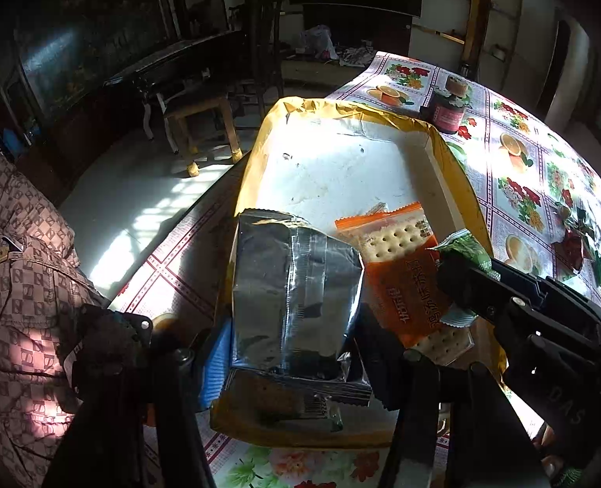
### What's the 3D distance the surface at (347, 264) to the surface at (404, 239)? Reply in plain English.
Taking depth into account, the surface at (347, 264) and the surface at (404, 239) are 64 mm apart.

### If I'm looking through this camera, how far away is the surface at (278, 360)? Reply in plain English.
The range from the camera to the surface at (278, 360) is 91 mm.

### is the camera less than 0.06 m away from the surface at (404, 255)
No

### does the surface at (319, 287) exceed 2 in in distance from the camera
Yes

